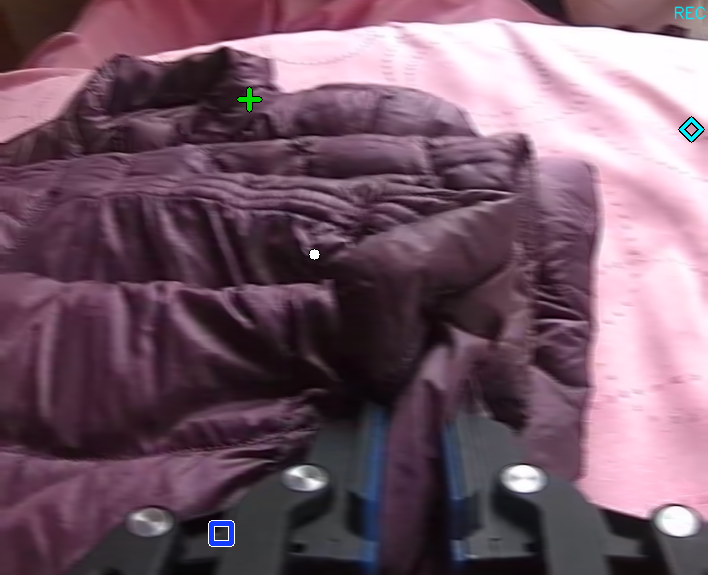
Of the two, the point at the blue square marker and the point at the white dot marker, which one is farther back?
the point at the white dot marker
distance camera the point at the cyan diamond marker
26.7cm
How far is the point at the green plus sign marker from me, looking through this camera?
29.0cm
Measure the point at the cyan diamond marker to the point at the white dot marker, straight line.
27.4cm
